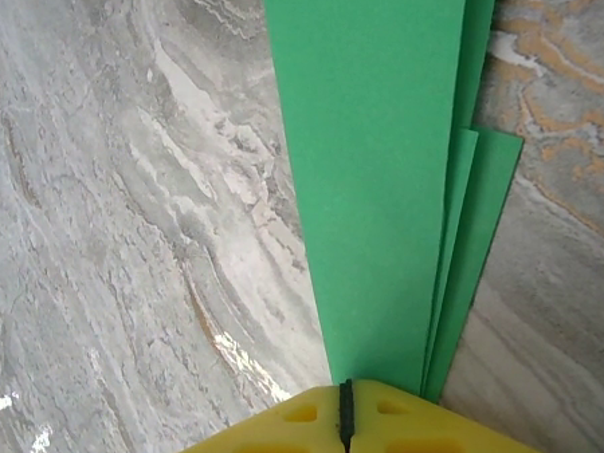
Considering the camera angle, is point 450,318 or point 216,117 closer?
point 450,318

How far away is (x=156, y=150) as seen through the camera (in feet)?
0.420

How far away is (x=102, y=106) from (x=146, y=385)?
0.075 m

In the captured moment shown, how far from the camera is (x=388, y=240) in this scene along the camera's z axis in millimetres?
86

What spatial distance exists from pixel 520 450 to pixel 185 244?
0.277 ft

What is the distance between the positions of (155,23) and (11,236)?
11.0cm

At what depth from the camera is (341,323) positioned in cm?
9.5

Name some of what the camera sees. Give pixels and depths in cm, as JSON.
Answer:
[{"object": "layered folds", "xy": [365, 134], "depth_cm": 8.6}]

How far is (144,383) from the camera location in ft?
0.477

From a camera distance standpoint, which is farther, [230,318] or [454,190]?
[230,318]

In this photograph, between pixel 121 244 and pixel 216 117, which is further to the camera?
pixel 121 244

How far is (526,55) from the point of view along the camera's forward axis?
0.069 meters

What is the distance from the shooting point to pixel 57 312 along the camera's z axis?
0.576ft

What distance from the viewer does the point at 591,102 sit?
0.064m

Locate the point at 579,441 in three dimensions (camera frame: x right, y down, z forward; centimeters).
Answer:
(3.9, 3.0, 7.1)

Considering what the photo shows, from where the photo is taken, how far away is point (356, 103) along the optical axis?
87 millimetres

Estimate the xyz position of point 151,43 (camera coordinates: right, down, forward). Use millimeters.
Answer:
(-35, -43, 124)
